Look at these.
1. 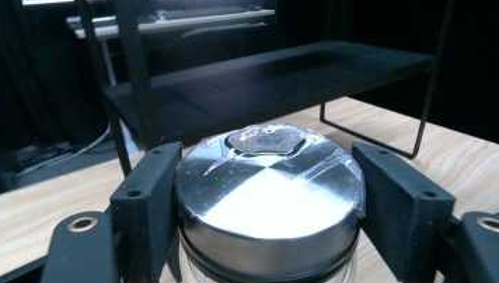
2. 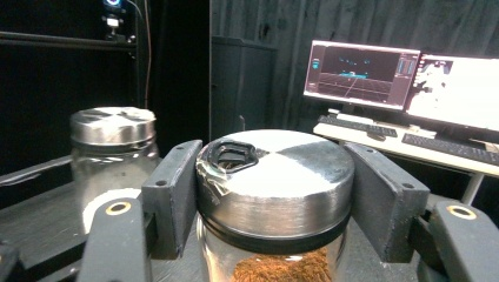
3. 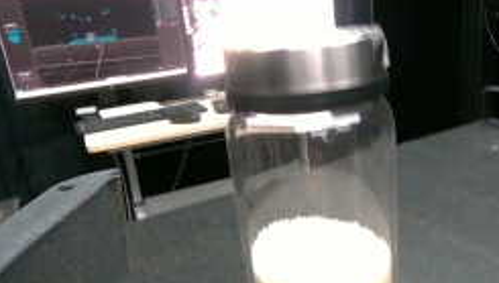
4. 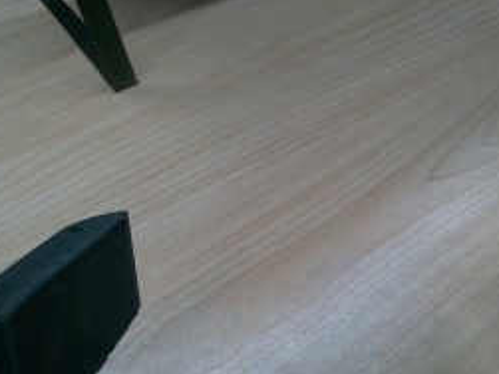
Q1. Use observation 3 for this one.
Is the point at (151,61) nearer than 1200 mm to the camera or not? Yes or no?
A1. No

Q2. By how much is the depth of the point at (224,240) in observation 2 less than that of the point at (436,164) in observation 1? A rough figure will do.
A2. 354 mm

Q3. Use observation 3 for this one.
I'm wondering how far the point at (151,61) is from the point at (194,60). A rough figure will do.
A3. Around 179 mm

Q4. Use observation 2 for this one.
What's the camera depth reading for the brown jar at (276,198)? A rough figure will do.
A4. Around 71 mm

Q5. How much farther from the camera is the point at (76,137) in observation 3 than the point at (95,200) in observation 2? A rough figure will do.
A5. 1811 mm

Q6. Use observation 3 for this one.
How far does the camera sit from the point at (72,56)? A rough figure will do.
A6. Around 1749 mm

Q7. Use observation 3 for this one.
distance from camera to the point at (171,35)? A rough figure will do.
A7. Around 1904 mm

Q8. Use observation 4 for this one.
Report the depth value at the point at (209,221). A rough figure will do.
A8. Around 202 mm

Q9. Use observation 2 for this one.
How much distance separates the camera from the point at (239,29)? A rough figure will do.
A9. Around 2146 mm

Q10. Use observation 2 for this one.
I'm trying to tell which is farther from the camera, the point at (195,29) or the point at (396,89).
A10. The point at (396,89)

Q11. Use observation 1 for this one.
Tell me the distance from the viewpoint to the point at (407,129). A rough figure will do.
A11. Around 502 mm

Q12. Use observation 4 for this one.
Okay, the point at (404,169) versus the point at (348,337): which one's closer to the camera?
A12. The point at (348,337)

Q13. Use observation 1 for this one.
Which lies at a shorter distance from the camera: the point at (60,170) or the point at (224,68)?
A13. The point at (224,68)

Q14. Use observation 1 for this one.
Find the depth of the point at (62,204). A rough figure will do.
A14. Around 329 mm

